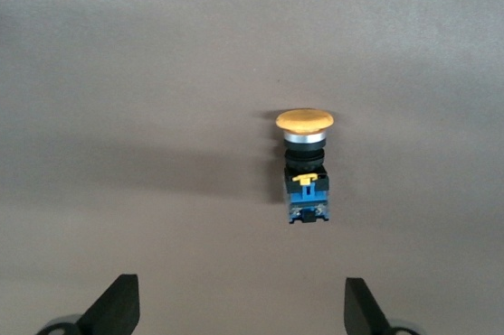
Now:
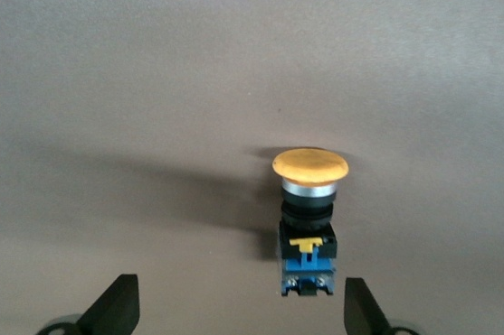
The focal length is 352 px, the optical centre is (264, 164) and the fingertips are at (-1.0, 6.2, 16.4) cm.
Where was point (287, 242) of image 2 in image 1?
[290, 180]
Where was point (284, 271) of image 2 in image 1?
[290, 204]
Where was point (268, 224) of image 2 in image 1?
[275, 173]
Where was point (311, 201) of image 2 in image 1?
[307, 146]
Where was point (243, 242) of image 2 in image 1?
[256, 188]
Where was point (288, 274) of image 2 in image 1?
[293, 206]
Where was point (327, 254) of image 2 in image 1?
[321, 187]
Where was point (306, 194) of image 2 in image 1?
[302, 141]
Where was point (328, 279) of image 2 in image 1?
[325, 208]
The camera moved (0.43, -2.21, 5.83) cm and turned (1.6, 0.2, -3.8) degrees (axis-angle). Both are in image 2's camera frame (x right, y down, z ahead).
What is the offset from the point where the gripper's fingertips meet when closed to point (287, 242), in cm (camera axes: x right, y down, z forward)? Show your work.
In image 1: (290, 180)
Lens distortion: small
Corrected for the turn = (290, 180) rotated by (-1.6, -0.2, 3.8) degrees = (287, 192)
Parallax in y = 192 - 242 = -50 px
Pixels from centre = 192 - 164 = 28 px
Depth = (focal length × move down - pixels from centre × move ahead) / parallax = (352 × (-2.21) - 28 × 5.83) / (-50) = (-777.92 - 163.24) / (-50) = -941.16 / (-50) = 18.8 cm
Right of the camera = (x - centre x) × depth / focal length = (287 - 264) × 18.8 / 352 = 1.2 cm
Down from the camera = (y - centre y) × depth / focal length = (242 - 164) × 18.8 / 352 = 4.2 cm
From the fingertips = (right, down, depth) - fingertips = (1.2, 4.2, 18.8) - (-1.0, 6.2, 16.4) = (2.2, -2.0, 2.4) cm
If I closed now, would that point be between the fingertips? no
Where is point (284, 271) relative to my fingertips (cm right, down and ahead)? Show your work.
In image 1: (290, 204)
Lens distortion: small
Corrected for the turn = (290, 204) rotated by (-1.6, -0.2, 3.8) degrees = (286, 216)
Parallax in y = 216 - 271 = -55 px
Pixels from centre = 216 - 164 = 52 px
Depth = (focal length × move down - pixels from centre × move ahead) / parallax = (352 × (-2.21) - 52 × 5.83) / (-55) = (-777.92 - 303.16) / (-55) = -1081.08 / (-55) = 19.7 cm
Right of the camera = (x - centre x) × depth / focal length = (284 - 264) × 19.7 / 352 = 1.1 cm
Down from the camera = (y - centre y) × depth / focal length = (271 - 164) × 19.7 / 352 = 6.0 cm
From the fingertips = (right, down, depth) - fingertips = (1.1, 6.0, 19.7) - (-1.0, 6.2, 16.4) = (2.1, -0.2, 3.3) cm
If I closed now, would that point be between the fingertips? no
